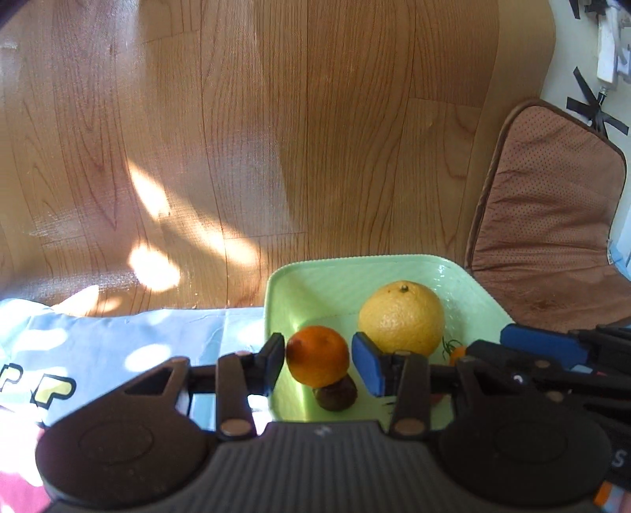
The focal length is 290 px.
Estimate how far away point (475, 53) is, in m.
0.19
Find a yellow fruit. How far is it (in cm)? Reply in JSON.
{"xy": [404, 316], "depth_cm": 19.5}
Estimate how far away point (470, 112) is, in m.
0.24
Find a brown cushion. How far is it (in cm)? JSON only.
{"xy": [555, 182], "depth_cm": 28.0}
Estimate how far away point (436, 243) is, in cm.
33.5
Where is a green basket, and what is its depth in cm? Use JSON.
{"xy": [327, 293], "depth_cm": 26.6}
